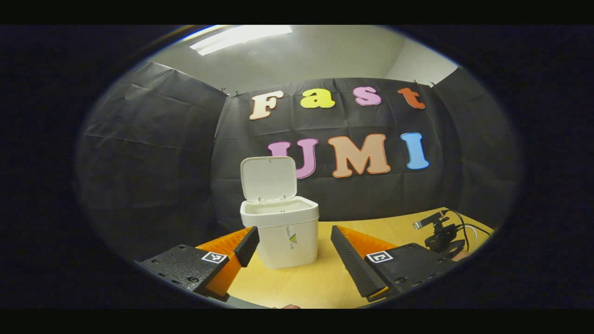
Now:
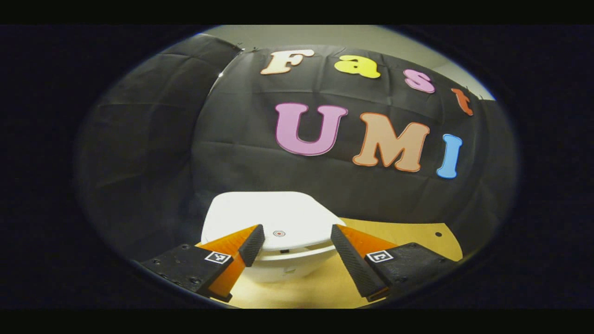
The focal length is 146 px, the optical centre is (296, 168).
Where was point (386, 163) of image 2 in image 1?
[359, 171]
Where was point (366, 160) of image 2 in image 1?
[343, 173]
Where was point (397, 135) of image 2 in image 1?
[360, 148]
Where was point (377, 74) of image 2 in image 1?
[333, 102]
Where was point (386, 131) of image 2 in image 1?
[350, 148]
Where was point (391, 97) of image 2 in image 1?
[347, 120]
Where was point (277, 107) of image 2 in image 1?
[269, 147]
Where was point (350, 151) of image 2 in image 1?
[329, 169]
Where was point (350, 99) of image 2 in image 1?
[317, 130]
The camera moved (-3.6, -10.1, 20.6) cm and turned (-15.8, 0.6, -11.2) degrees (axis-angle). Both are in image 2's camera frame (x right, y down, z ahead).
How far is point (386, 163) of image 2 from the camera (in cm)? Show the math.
Same point in image 1: (359, 171)
Lens distortion: too large to triangulate
Depth by eye ≈ 55.5 cm
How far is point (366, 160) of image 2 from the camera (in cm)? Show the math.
Same point in image 1: (343, 173)
Lens distortion: too large to triangulate
Depth by eye ≈ 58.1 cm
